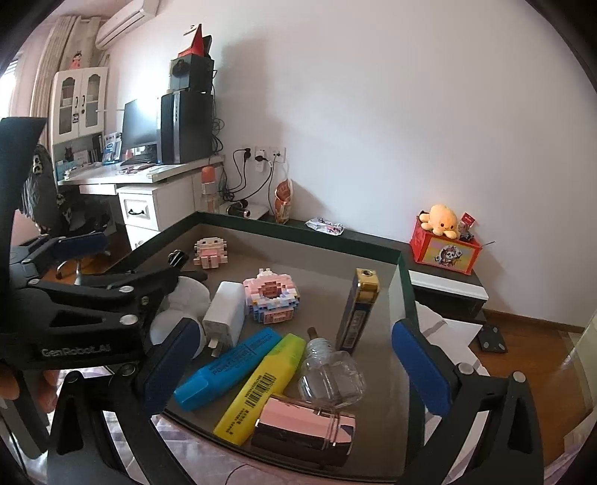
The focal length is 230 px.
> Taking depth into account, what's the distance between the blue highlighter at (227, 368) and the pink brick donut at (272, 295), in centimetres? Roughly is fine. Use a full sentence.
The direct distance between the blue highlighter at (227, 368) and the pink brick donut at (272, 295) works out to 9 centimetres.
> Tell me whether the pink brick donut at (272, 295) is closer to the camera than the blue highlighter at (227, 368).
no
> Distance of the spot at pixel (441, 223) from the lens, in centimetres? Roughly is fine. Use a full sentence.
From where the picture was taken, the spot at pixel (441, 223) is about 85 centimetres away.
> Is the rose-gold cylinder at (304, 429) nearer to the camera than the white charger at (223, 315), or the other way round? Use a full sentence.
Between the white charger at (223, 315) and the rose-gold cylinder at (304, 429), the one more in the foreground is the rose-gold cylinder.
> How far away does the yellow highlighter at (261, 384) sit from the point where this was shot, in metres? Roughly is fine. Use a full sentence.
The yellow highlighter at (261, 384) sits 0.14 metres from the camera.
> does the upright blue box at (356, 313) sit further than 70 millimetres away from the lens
yes
